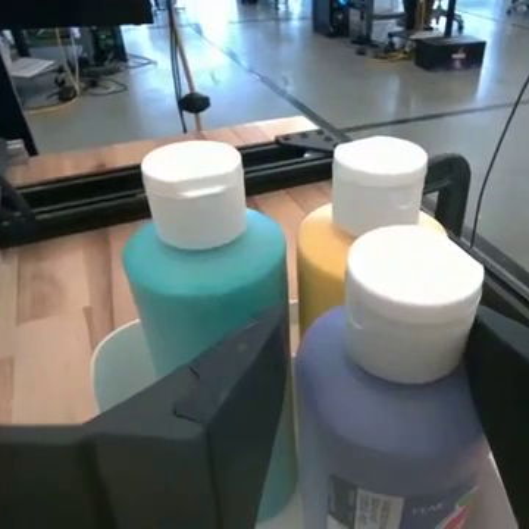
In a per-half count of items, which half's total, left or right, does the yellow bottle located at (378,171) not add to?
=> Left.
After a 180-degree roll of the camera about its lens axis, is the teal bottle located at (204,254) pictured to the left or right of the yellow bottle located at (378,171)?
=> Right.
